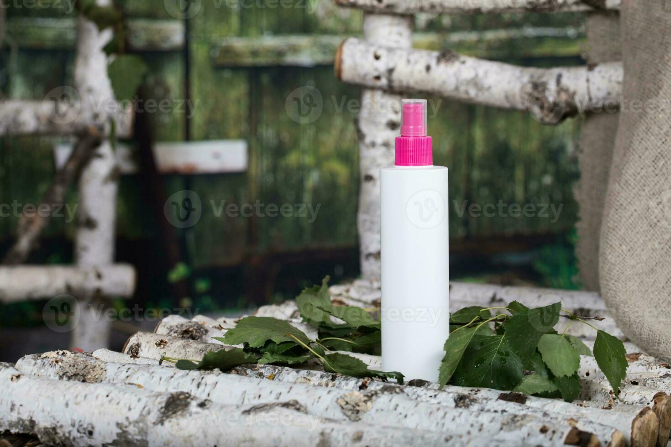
**Question:** Figure out the length of the pink spray nozzle at (413, 135). Tell me briefly.
**Answer:** close to 0.042 meters

**Question:** Looking at this picture, how long is the white plastic bottle? Tell me briefly.
**Answer:** Best guess, 0.175 meters.

**Question:** Is the breadth of the white plastic bottle smaller than 0.09 meters? (Y/N)
**Answer:** Y

**Question:** Compare the depth of the birch log at (482, 80) and the pink spray nozzle at (413, 135). Which is farther? Tell me briefly.
**Answer:** The birch log is deeper.

